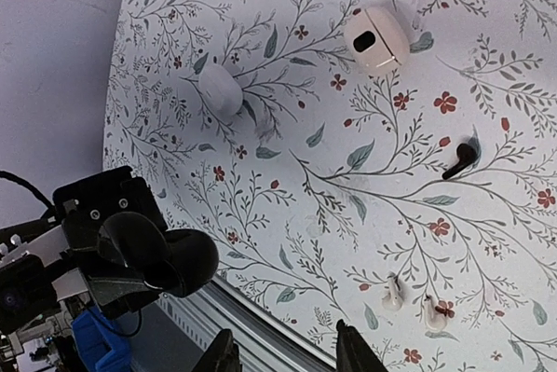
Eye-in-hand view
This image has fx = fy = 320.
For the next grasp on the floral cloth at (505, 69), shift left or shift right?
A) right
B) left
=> A) right
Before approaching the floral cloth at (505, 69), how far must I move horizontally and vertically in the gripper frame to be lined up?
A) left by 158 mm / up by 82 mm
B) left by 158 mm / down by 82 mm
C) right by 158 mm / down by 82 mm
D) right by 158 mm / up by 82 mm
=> D) right by 158 mm / up by 82 mm
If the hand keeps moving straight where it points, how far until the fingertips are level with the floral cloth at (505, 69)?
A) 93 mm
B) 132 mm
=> B) 132 mm
